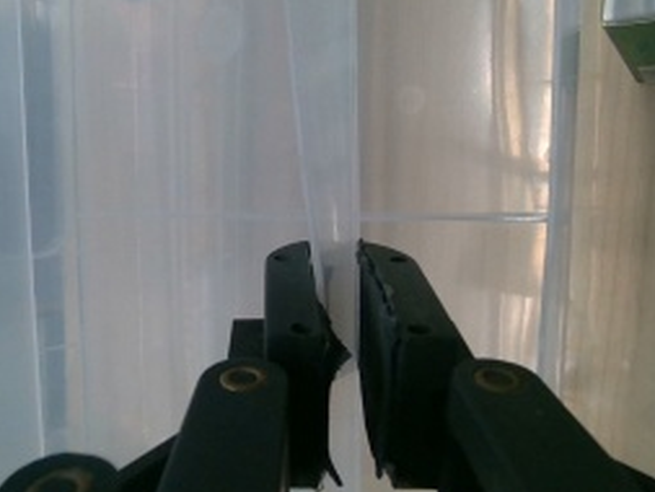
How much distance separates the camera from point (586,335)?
253 millimeters.
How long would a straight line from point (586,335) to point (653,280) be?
35 millimeters.
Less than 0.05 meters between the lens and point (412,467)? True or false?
False.
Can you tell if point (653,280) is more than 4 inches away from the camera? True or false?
True.
